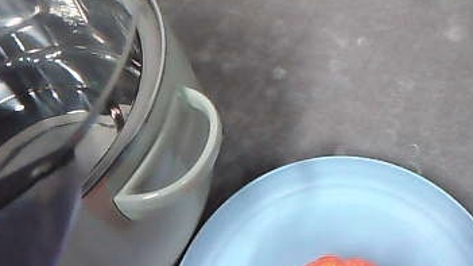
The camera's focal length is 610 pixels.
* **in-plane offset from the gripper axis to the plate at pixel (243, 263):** 0.03 meters to the left; 0.20 meters down
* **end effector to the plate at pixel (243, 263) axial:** 0.19 meters
